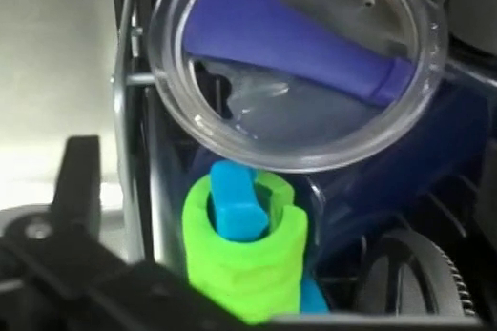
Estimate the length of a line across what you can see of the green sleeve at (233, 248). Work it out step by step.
Physical size ≈ 3.5 cm
Edges: (185, 251), (305, 245)
Size in pixels = √((305 - 185)² + (251 - 245)²) = 120 px
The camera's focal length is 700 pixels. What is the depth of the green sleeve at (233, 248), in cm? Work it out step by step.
Distance = focal length × physical size / size in pixels = 700 × 3.5 / 120 = 20.4 cm
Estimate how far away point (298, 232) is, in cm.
20.1
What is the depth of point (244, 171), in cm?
20.5
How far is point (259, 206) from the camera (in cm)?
21.3
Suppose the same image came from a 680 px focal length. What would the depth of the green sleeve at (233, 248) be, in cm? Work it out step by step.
Distance = focal length × physical size / size in pixels = 680 × 3.5 / 120 = 19.8 cm
